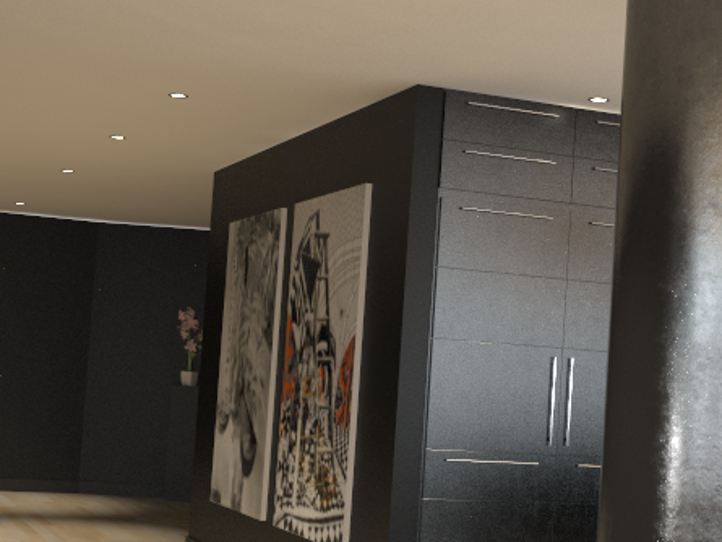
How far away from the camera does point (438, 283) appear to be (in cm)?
684

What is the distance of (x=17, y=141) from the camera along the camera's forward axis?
9586 millimetres

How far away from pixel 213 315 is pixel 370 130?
3017 mm

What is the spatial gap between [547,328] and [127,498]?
26.1 ft

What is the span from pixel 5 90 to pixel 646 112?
448cm

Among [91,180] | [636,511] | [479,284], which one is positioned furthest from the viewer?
[91,180]

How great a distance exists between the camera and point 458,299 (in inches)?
270

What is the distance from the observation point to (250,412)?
29.1 ft

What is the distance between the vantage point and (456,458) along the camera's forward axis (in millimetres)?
6824

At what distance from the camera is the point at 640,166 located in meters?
4.28

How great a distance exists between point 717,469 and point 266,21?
2.82 meters

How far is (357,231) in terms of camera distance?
7360 mm

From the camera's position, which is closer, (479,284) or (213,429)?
(479,284)

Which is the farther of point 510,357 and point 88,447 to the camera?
point 88,447

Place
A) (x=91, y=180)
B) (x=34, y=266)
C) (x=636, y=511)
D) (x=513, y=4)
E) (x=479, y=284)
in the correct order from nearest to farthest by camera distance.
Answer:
(x=636, y=511) < (x=513, y=4) < (x=479, y=284) < (x=91, y=180) < (x=34, y=266)

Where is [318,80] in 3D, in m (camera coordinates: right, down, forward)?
(-0.20, -0.92, 6.96)

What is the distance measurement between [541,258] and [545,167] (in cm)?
45

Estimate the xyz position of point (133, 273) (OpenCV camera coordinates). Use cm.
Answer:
(-229, 3, 1452)

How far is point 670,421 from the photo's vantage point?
4.09m

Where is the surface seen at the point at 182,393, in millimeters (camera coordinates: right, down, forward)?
(-1767, 1216, 14206)

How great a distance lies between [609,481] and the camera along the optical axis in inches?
168

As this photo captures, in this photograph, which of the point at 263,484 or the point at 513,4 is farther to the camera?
the point at 263,484

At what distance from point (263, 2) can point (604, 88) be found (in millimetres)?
1889
